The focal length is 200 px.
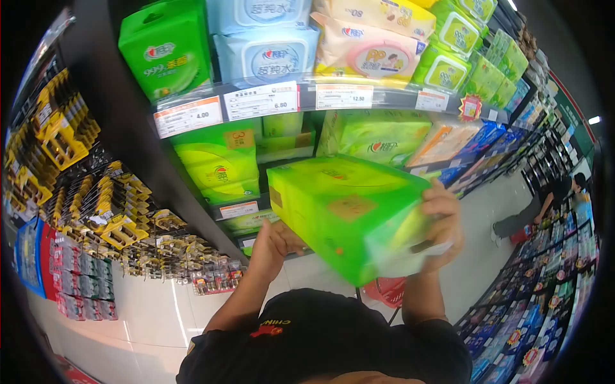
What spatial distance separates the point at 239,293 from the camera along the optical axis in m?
0.324

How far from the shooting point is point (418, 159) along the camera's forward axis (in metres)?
0.536

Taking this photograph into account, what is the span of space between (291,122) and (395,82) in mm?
242

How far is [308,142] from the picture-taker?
0.502 m

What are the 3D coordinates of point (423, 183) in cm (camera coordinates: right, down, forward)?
(17.1, -1.0, 25.2)

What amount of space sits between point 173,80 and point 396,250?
1.032 feet

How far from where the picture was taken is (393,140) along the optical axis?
0.438 metres

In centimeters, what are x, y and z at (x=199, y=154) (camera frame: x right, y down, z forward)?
(-17.5, -5.9, 29.1)

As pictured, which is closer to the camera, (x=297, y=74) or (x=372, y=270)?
(x=372, y=270)

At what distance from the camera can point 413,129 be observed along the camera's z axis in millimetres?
415

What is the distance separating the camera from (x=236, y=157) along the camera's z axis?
0.330 m

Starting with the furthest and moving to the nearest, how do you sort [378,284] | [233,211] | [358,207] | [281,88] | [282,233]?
[378,284]
[233,211]
[282,233]
[281,88]
[358,207]

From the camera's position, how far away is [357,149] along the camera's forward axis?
0.435m

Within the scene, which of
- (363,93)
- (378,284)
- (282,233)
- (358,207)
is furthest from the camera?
(378,284)

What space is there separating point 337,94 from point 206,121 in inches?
7.12

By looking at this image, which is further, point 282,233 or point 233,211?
point 233,211

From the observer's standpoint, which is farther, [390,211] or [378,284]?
[378,284]

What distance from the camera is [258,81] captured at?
0.717 ft

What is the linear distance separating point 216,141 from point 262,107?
0.317 feet

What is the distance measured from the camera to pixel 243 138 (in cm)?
29.4

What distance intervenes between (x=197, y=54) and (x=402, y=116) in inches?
16.43

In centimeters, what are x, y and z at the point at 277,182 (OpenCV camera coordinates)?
(-4.7, -1.2, 32.6)

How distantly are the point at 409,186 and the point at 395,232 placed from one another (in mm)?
84
